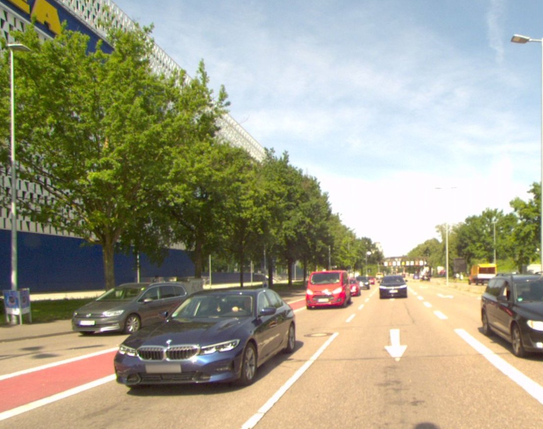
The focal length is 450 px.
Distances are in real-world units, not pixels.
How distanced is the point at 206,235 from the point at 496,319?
27355mm

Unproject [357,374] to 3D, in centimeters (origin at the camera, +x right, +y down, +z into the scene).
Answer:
(152, 277, 737)

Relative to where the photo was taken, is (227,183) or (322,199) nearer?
(227,183)

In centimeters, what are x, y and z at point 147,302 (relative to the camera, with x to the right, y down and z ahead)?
(-379, 298, 1601)

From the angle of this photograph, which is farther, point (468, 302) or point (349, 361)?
point (468, 302)

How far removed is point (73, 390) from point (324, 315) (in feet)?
40.6

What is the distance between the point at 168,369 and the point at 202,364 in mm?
407

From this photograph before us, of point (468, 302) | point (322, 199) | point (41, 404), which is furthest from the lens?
point (322, 199)

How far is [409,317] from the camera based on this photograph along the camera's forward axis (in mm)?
16051

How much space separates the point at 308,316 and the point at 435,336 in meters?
8.63

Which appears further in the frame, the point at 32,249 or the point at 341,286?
the point at 32,249

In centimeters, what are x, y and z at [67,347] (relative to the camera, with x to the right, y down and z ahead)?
(-534, 377, 1384)

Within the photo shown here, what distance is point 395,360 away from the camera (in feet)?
27.0

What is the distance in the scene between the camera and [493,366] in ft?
22.5

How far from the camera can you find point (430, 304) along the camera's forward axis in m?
21.9

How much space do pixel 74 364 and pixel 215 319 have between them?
144 inches

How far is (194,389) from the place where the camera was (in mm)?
6061

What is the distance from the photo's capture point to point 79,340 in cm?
1530

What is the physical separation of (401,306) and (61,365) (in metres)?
15.6

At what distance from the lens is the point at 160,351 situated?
20.7 feet

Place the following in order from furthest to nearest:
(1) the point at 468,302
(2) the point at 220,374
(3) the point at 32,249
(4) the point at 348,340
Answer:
(3) the point at 32,249 > (1) the point at 468,302 > (4) the point at 348,340 > (2) the point at 220,374

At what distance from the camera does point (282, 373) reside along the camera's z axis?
7.94 metres

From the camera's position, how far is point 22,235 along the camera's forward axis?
4010 centimetres
